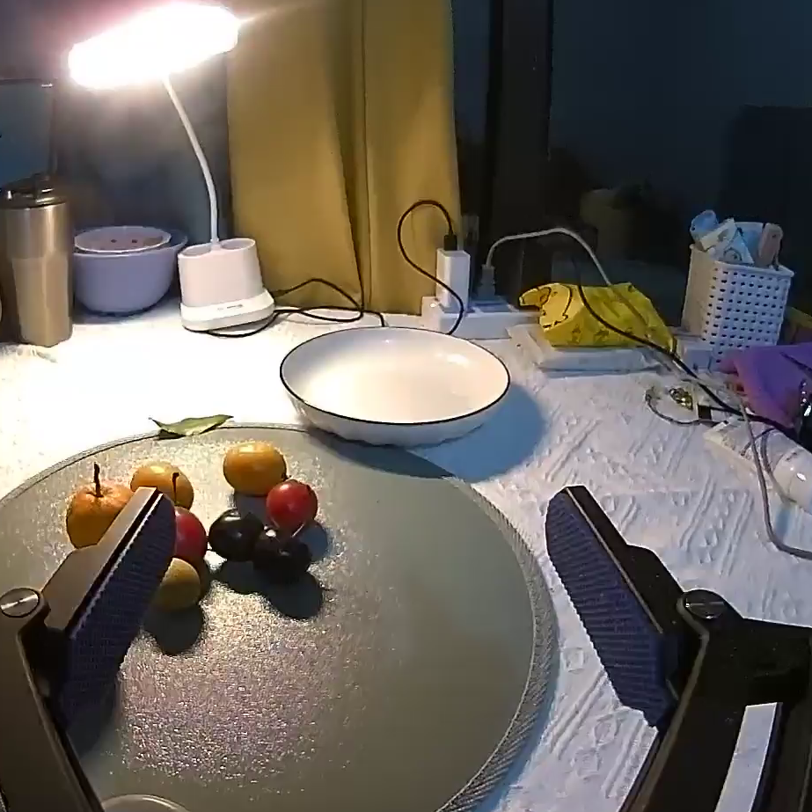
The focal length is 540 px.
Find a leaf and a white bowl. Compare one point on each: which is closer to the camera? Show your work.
Leaf: at (199, 425), depth ≈ 37.7 cm
White bowl: at (369, 384), depth ≈ 44.4 cm
Comparison: 37.7 < 44.4
Answer: leaf
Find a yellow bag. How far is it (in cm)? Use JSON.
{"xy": [624, 305], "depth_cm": 47.6}
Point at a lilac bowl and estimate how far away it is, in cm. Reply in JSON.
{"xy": [115, 281], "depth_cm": 54.6}
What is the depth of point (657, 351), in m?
0.474
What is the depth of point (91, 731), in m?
0.153
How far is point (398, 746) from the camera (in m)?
0.163
